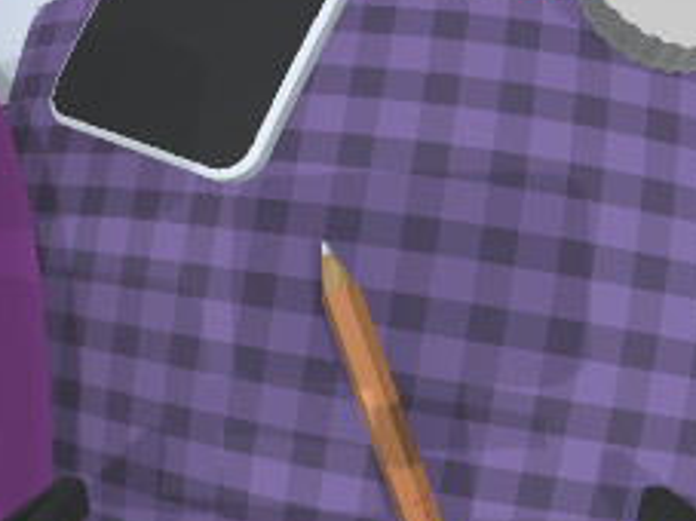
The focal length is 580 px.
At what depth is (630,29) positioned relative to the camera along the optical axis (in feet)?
0.37

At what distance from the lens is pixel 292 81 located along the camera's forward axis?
0.13 metres

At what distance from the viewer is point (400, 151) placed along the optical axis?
0.13m

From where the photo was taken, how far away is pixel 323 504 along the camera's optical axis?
12.6 centimetres

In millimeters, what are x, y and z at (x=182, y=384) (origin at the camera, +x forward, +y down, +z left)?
(136, 30, 41)

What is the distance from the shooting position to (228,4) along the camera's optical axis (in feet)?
0.45

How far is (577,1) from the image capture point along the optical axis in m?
0.13

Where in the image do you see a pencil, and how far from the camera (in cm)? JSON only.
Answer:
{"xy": [390, 439], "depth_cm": 11.7}

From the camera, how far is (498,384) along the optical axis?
4.78 inches

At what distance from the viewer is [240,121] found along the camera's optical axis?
132mm
